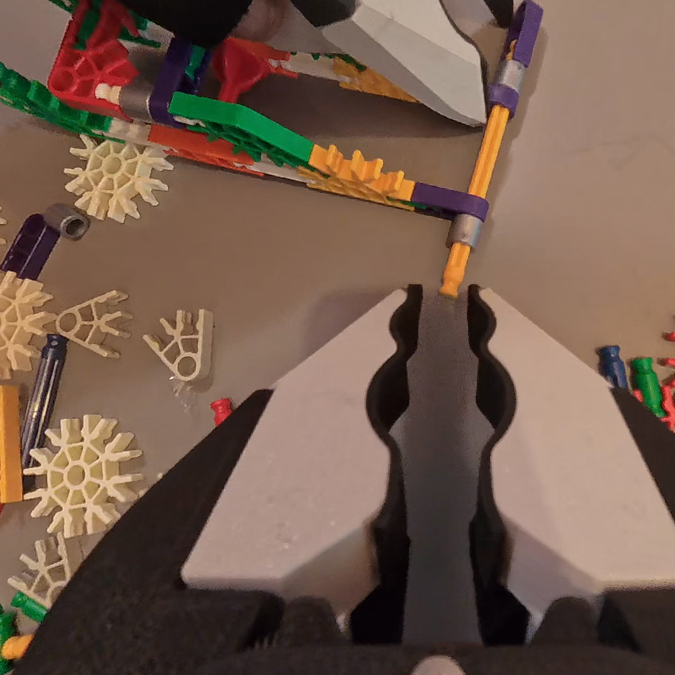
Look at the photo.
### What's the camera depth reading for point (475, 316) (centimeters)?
12.0cm

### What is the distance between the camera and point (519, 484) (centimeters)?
7.1cm

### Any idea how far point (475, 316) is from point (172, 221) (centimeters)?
12.2cm

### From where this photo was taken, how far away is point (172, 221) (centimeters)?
19.5cm

